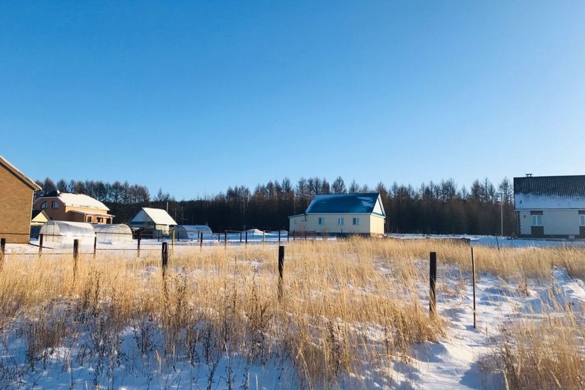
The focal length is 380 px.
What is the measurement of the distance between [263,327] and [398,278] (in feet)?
15.9

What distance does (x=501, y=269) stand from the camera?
10867 mm

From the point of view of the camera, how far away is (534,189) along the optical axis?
38.3m

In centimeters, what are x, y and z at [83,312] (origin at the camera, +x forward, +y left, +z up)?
(529, 294, -166)

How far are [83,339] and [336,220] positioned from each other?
145 ft

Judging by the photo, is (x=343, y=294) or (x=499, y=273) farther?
(x=499, y=273)

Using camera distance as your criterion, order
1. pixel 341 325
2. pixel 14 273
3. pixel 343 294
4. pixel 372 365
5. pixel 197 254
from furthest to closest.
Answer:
pixel 197 254
pixel 14 273
pixel 343 294
pixel 341 325
pixel 372 365

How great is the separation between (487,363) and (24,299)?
650 cm

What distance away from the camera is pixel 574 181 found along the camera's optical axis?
123ft

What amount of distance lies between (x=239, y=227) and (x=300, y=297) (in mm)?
73248

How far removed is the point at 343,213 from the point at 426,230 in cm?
2912

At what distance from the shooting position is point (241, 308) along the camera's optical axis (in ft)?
17.8

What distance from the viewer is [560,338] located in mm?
4172

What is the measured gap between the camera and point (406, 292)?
7.80 meters

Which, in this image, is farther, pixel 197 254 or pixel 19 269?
pixel 197 254

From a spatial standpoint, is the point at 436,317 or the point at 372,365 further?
the point at 436,317

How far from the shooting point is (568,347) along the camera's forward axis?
3.97 m

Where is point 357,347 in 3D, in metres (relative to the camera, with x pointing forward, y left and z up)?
(4.34, -0.75, -1.76)

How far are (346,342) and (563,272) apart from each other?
10.2 metres

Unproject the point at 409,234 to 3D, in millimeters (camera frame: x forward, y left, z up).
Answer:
(66250, -20686, -6931)

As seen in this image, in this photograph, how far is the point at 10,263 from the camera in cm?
837

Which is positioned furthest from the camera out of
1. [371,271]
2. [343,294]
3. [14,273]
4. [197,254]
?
[197,254]

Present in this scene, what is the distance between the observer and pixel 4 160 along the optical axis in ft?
83.6
